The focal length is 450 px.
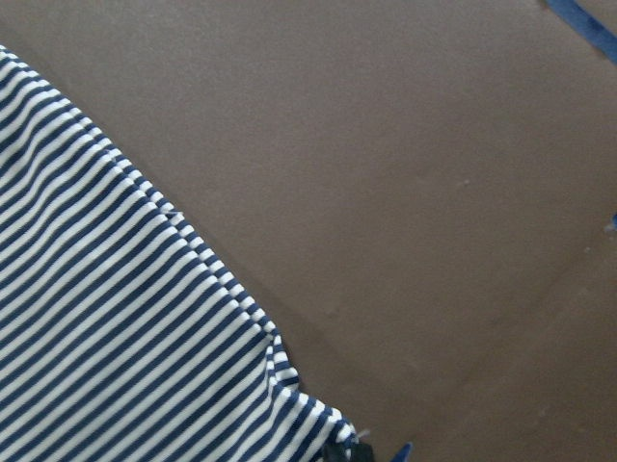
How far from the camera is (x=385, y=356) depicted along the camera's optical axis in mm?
170

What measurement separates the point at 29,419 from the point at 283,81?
165 millimetres

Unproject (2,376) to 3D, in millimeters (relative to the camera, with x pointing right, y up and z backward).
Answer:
(-117, -56, -169)

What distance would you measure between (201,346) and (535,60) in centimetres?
17.9

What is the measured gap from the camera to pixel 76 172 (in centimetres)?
17.7

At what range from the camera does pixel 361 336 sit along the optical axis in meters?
0.172

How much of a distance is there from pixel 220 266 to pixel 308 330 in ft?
0.139

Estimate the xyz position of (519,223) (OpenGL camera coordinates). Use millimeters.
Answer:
(83, 2, -177)

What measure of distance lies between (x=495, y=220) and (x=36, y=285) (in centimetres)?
18.2

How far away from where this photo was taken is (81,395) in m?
0.167

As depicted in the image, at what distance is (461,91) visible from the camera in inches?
7.32

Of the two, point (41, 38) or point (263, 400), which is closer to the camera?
point (263, 400)

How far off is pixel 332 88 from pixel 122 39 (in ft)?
0.307

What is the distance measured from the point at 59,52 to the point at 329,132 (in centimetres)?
12.3

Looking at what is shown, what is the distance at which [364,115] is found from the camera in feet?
0.608

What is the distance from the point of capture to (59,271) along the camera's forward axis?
17.3 cm

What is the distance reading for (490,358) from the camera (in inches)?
6.66

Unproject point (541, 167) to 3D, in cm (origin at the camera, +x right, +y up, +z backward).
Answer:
(9.4, 2.5, -18.0)

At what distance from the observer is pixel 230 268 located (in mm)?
177

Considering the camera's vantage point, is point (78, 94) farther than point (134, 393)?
Yes
